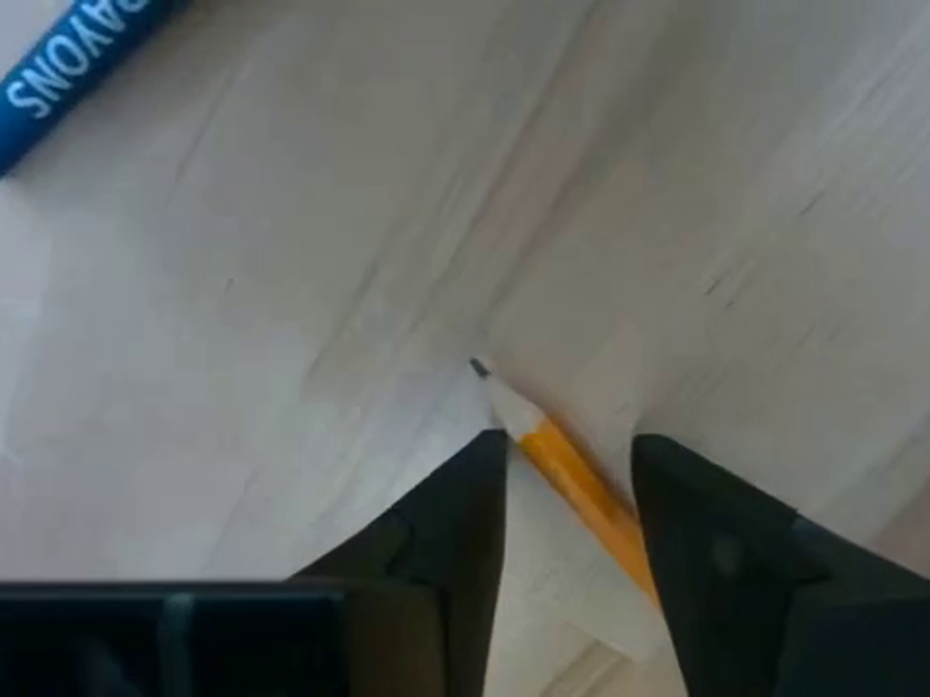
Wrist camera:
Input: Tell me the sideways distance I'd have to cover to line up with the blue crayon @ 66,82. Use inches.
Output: left by 2.9
